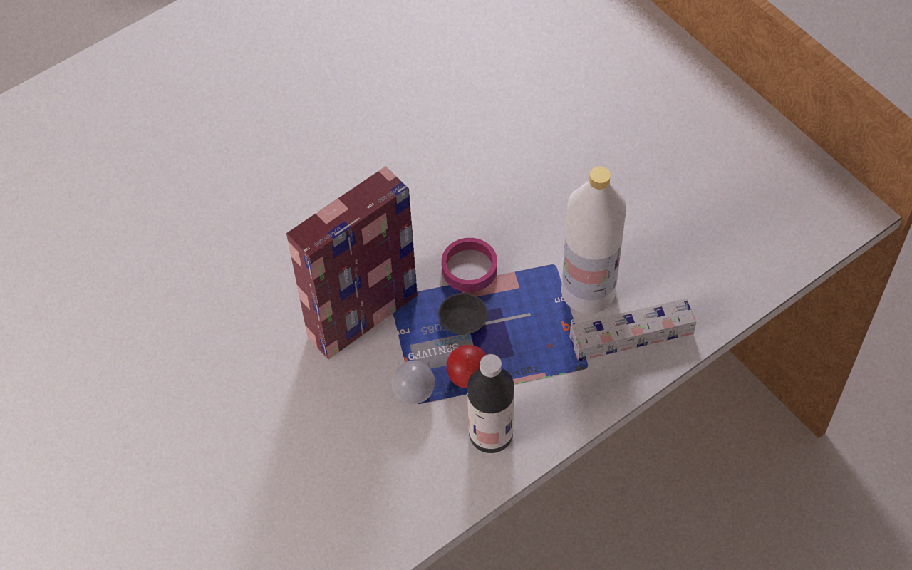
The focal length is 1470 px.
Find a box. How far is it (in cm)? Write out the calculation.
Location: (355, 261)
Endpoints: (300, 300), (411, 226)
Size in the image = √((411 − 300)² + (300 − 226)²) = 133 px
Actual size ≈ 20.3 cm
Depth = focal length × actual size / size in the image = 1470 × 20.3 / 133 = 224.4 cm
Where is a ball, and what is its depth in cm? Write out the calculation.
Location: (413, 382)
Endpoints: (413, 360), (413, 403)
Size in the image = 403 − 360 = 43 px
Actual size ≈ 6.5 cm
Depth = focal length × actual size / size in the image = 1470 × 6.5 / 43 = 222.2 cm
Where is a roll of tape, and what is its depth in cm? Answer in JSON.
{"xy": [469, 246], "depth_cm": 243.3}
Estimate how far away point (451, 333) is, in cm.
235.4
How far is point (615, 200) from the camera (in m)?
2.165
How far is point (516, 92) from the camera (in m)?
2.626
